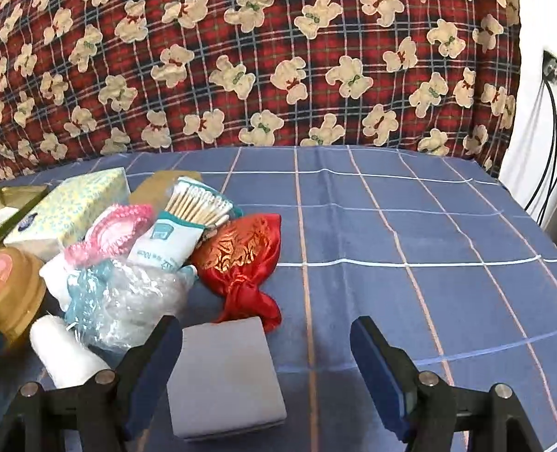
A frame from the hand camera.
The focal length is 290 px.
Input: What's the distance from my viewpoint to the point at (485, 167) (centimetres)?
Output: 44.1 cm
Input: checking depth order, the point at (319, 427) or the point at (195, 169) nearer the camera?
Output: the point at (319, 427)
Input: camera to the point at (298, 384) distance pls
Report lengths in centimetres.
Output: 14.1 cm
Input: Depth of the point at (135, 178) from the viewer (centimetres)?
Output: 37.8 cm
Input: Depth of the point at (421, 310) from the viewer (centimetres)?
Output: 18.3 cm
Input: Find the distance between the point at (479, 71) and the camera. Report lengths in centimetres.
Output: 36.0 cm
Input: how far is the point at (319, 427) from the point at (195, 169) in real life
Report lengths in centimetres.
Output: 35.9 cm
